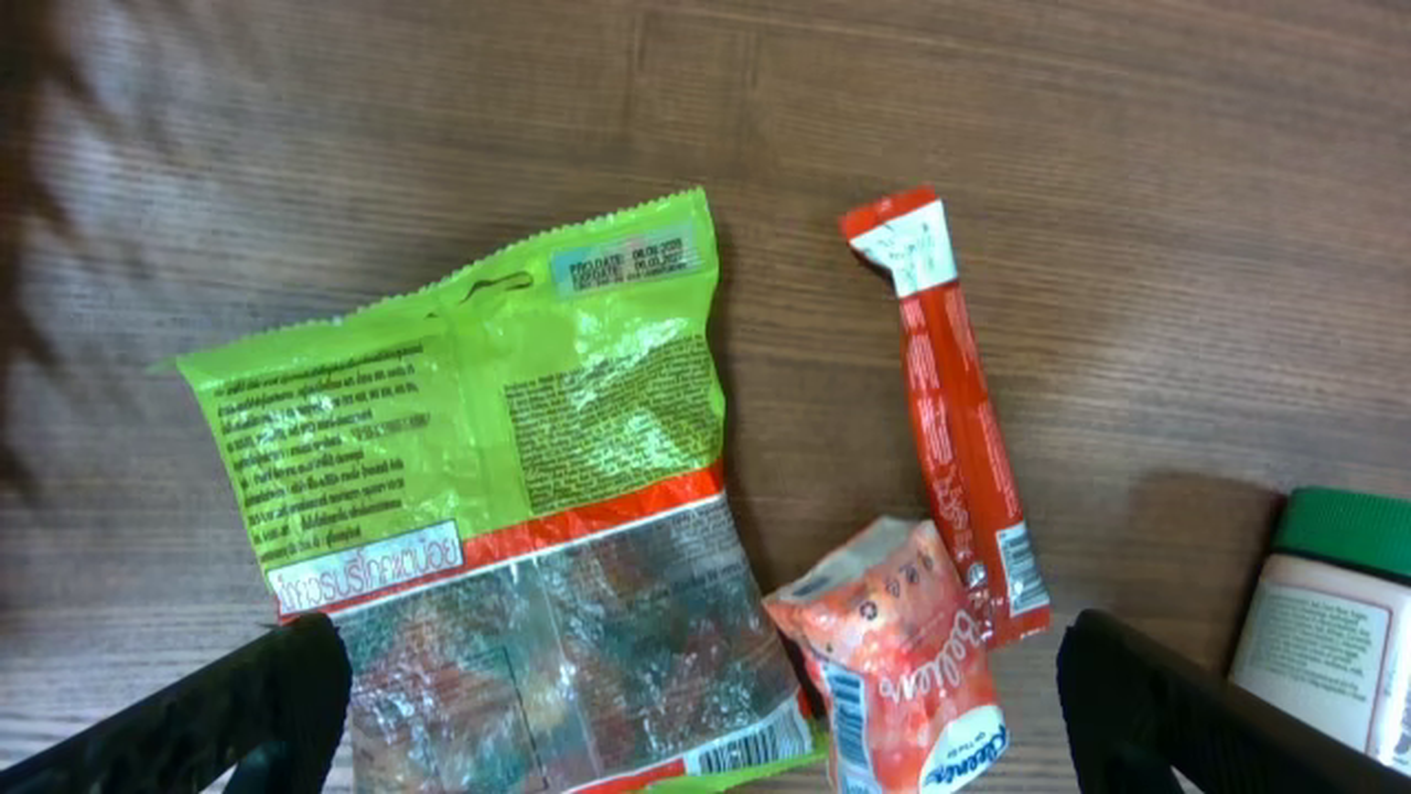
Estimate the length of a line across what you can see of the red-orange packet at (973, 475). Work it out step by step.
Physical span ≈ 15.1 cm
Edges: (886, 200), (1025, 635)
Span in the image = √((1025 - 886)² + (635 - 200)²) = 457 px
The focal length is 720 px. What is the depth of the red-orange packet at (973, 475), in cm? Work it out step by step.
Distance = focal length · physical span / span in the image = 720 · 15.1 / 457 = 23.8 cm
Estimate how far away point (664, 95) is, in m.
0.223
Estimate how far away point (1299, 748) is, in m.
0.061
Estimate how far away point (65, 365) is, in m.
0.195
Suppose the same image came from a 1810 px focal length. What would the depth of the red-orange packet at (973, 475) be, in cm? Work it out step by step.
Distance = focal length · physical span / span in the image = 1810 · 15.1 / 457 = 59.8 cm
